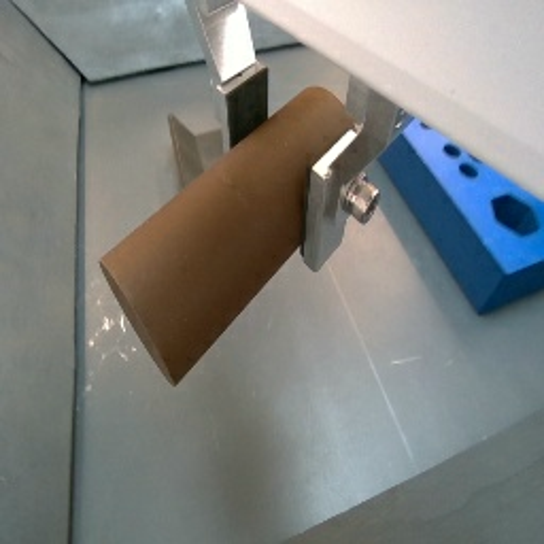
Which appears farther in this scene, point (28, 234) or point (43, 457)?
point (28, 234)

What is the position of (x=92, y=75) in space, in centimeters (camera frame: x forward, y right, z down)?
(50.8, -26.8, -22.8)

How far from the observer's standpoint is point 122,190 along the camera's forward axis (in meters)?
0.40

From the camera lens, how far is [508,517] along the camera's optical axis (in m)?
0.19

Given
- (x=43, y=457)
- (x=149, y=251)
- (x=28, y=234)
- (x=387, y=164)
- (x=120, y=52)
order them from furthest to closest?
(x=120, y=52)
(x=387, y=164)
(x=28, y=234)
(x=43, y=457)
(x=149, y=251)

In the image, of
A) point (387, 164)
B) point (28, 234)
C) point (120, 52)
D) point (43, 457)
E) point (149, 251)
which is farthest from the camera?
point (120, 52)

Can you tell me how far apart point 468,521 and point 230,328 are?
0.21 meters

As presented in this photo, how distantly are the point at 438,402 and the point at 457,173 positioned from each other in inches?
7.04

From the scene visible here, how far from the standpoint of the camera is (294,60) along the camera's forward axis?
55.0 cm

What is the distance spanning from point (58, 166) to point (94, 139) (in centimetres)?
7.9

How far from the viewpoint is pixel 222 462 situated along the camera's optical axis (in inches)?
10.04

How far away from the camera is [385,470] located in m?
0.25

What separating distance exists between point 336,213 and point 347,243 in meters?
0.25

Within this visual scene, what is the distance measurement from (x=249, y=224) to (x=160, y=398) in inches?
8.22

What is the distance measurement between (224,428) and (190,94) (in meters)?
0.39

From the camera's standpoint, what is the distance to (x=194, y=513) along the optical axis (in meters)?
0.24

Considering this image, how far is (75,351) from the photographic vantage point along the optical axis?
0.30m

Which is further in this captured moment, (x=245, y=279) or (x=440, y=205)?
(x=440, y=205)

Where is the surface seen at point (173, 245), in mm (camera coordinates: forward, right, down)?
(103, -29, -6)

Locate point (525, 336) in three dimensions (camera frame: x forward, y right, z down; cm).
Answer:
(30.7, 24.3, 4.6)

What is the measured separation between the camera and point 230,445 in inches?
10.28

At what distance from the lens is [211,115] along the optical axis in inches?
18.68

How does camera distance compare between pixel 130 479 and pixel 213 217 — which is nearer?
pixel 213 217
